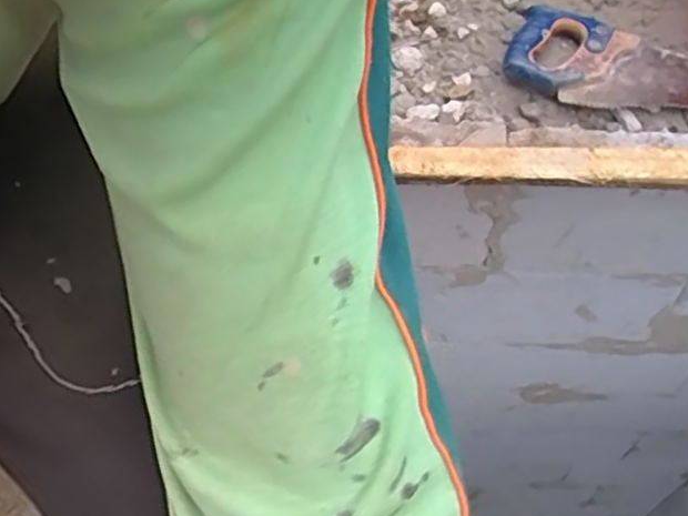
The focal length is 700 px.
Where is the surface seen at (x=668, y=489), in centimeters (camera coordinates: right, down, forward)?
(80.0, 56.8, 170.3)

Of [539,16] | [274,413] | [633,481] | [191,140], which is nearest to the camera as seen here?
[191,140]

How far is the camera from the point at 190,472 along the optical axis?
0.785 feet

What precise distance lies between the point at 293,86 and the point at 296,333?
73mm

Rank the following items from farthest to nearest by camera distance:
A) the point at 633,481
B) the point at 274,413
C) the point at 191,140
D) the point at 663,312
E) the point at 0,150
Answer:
the point at 633,481, the point at 663,312, the point at 0,150, the point at 274,413, the point at 191,140

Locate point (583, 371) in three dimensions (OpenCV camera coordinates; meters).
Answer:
(0.390, 0.183, 1.124)

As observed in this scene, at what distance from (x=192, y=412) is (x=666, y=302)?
85.1cm

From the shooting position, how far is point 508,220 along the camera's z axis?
2.631 feet

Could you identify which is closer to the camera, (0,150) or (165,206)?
(165,206)

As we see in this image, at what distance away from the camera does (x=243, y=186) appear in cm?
19.7

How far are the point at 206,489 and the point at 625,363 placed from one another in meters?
0.983

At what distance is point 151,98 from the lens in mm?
187

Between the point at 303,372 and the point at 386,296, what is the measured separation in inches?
1.44

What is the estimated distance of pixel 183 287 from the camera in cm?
20.8

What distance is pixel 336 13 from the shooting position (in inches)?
7.37

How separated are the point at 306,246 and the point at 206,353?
43 mm

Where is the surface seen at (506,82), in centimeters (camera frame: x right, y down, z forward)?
(18.9, -20.4, 78.4)

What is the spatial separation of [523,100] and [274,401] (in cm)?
63.9

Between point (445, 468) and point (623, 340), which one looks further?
point (623, 340)

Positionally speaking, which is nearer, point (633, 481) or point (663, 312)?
point (663, 312)

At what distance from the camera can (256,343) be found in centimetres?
21.4

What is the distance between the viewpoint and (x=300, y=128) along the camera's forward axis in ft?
0.646

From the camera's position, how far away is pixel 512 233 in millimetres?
826
